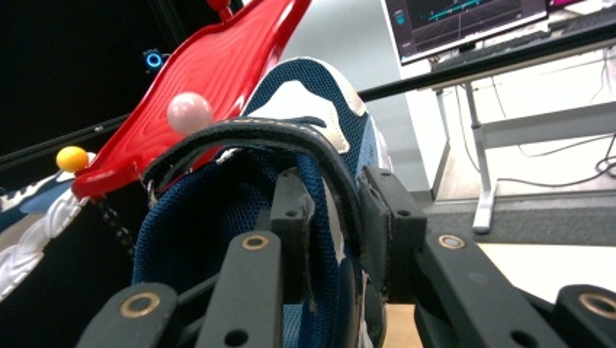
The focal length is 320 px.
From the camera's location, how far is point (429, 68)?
153.6 cm

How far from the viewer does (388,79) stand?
5.345 ft

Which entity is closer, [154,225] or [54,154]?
[154,225]

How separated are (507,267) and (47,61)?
148.3 centimetres

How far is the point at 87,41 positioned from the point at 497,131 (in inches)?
72.48

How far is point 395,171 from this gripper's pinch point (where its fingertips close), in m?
1.797

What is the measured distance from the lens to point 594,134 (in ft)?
4.507

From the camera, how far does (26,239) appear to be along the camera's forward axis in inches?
15.36

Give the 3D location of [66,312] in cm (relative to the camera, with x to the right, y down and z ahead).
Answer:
(-69.7, 40.3, 90.7)

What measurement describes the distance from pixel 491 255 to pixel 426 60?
1.299 meters

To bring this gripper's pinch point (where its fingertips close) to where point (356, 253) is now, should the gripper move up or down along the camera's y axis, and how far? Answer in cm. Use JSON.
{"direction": "down", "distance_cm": 1.8}

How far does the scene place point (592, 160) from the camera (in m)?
1.643

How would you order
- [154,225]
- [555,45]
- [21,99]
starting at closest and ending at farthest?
1. [154,225]
2. [555,45]
3. [21,99]

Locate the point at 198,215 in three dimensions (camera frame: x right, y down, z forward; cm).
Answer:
(-3.8, 1.5, 11.0)

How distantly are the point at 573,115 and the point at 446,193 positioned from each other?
69.5 centimetres

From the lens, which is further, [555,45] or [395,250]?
[555,45]

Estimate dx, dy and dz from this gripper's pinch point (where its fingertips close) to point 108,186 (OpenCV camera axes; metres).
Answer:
(-0.209, 0.006, 0.203)

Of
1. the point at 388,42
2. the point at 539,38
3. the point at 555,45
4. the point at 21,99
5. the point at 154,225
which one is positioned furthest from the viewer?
the point at 388,42

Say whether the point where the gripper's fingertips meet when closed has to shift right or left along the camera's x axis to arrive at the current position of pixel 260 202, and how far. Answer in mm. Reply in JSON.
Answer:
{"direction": "left", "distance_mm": 26}

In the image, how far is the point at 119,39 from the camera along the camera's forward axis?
1.324 m

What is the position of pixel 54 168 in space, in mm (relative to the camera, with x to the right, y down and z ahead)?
(-860, -15, 1066)

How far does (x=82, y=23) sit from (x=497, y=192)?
2062 millimetres

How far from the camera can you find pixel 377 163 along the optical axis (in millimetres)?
149

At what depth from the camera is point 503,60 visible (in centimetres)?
88.0

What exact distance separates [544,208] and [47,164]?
2016 millimetres

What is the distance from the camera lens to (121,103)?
1.295 metres

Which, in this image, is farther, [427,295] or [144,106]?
[144,106]
